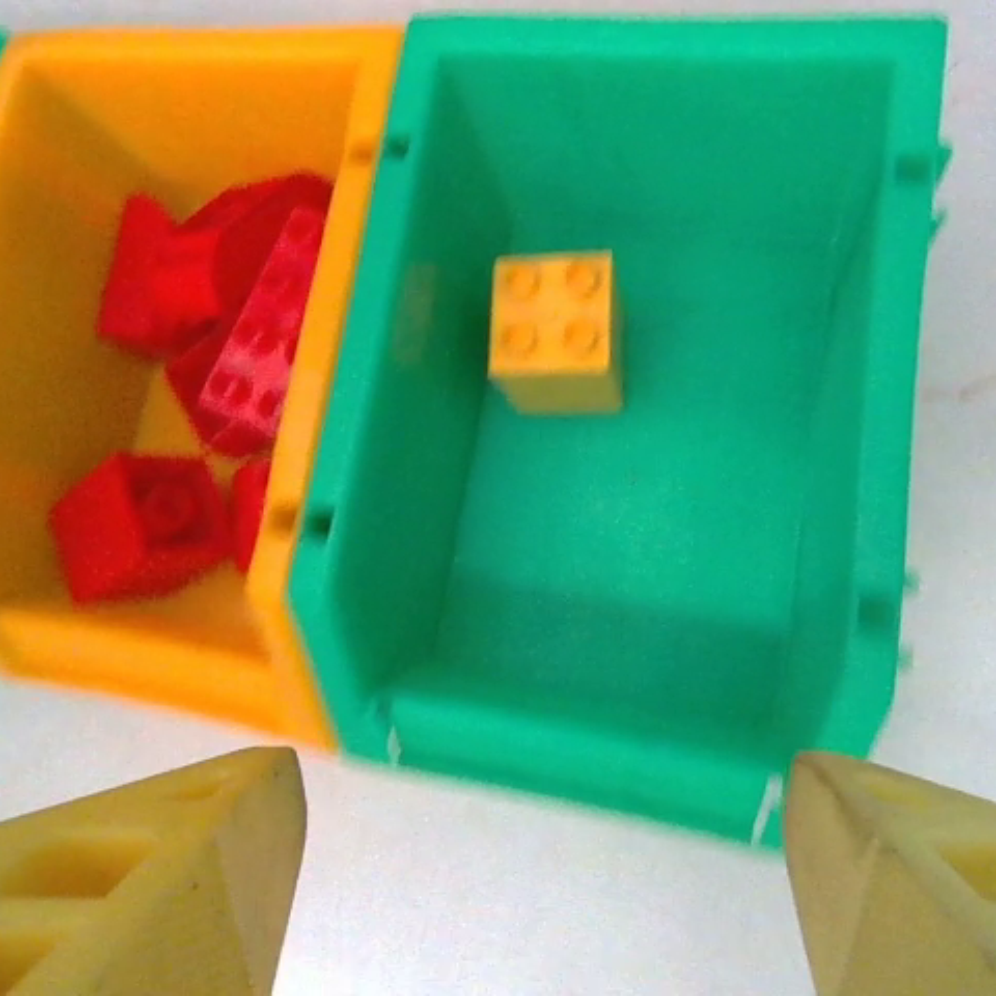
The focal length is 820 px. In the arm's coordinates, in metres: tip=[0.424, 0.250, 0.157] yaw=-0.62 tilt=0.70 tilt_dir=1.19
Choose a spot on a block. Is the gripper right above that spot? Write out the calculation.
Block: at (552, 362)
Going straight down, the gripper lands at: (625, 731)
Gap right in the image ≈ -0.016 m
Gap up in the image ≈ 0.092 m
Image right, in the arm's axes = (cos(yaw), sin(yaw)) = (cos(-0.62), sin(-0.62)) = (0.814, -0.581)
Image up, in the arm's axes = (-sin(yaw), cos(yaw)) = (0.581, 0.814)
Move = gap right * image right + gap up * image up = -0.016 * (0.814, -0.581) + 0.092 * (0.581, 0.814) = (0.040, 0.084) m
Goal = tip + move = (0.424, 0.250) + (0.040, 0.084) = (0.464, 0.334) m
Length of the move = sqrt(0.040^2 + 0.084^2) = 0.093 m
Lined up (within 0.02 m)? 0.093 >= 0.02, so no
